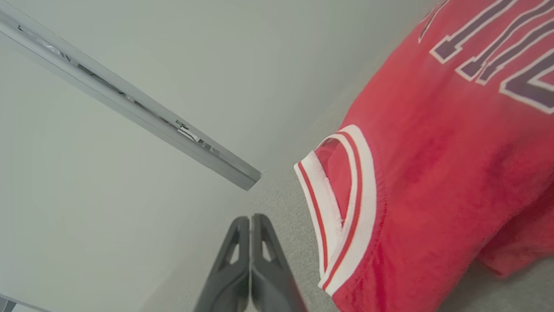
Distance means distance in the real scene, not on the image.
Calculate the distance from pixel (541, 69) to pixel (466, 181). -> I get 5.7 centimetres.
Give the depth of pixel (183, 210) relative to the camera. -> Roughly 86.0 centimetres from the viewpoint.
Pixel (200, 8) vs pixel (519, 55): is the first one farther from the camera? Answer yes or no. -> Yes.
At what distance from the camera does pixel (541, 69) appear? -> Pixel (541, 69) sits about 14.5 centimetres away.
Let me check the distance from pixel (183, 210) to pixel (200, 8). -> Best guess: 52.7 centimetres.
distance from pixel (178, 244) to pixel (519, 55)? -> About 94.7 centimetres apart.
